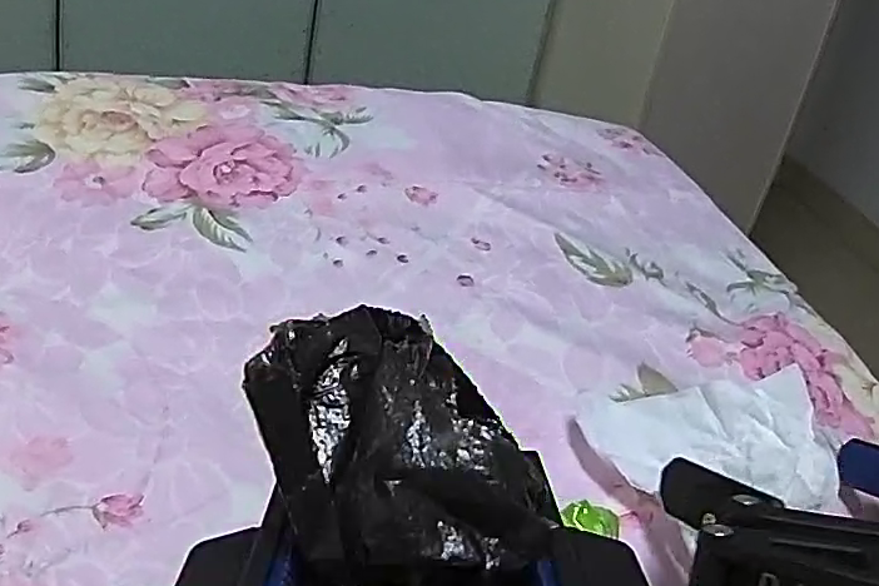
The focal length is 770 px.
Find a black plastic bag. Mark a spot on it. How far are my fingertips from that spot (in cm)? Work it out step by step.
Where the fingertips would meet: pixel (400, 492), depth: about 13.1 cm
Black plastic bag: pixel (420, 512), depth: about 9.1 cm
Ahead = object depth - fingertip depth = 9.1 - 13.1 = -4.0 cm
Right of the fingertips: about 0.2 cm
Down from the fingertips: about -0.8 cm
Distance = sqrt(ahead^2 + right^2 + down^2) = sqrt((-4.0)^2 + 0.2^2 + (-0.8)^2) = 4.1 cm
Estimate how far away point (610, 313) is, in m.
0.337
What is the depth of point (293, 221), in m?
0.351
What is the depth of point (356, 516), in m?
0.091
